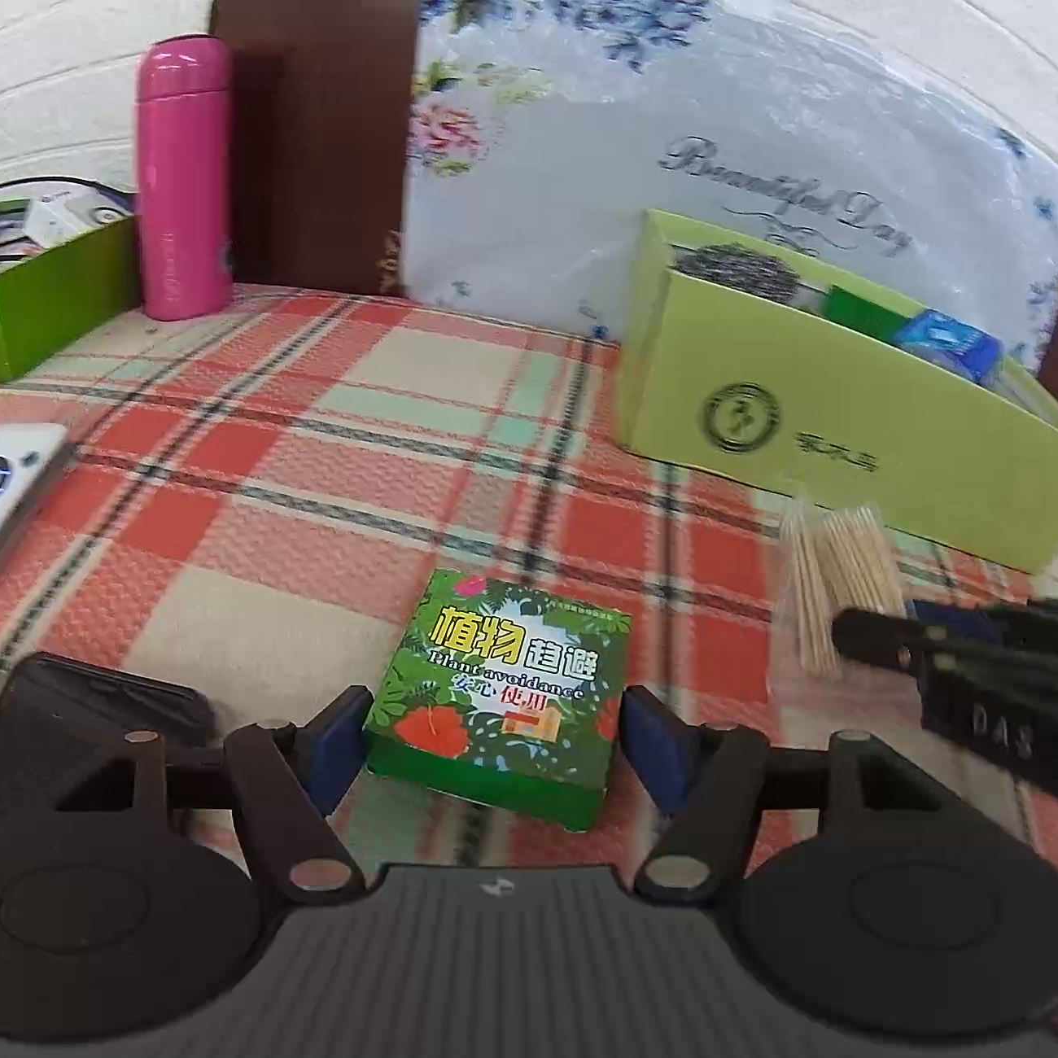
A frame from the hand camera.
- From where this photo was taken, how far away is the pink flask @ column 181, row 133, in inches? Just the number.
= 10.5
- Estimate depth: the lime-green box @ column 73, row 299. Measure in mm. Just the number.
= 284
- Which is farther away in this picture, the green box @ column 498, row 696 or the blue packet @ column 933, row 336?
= blue packet
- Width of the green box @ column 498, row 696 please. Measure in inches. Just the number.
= 2.2
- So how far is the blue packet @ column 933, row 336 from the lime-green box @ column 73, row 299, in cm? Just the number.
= 50.2
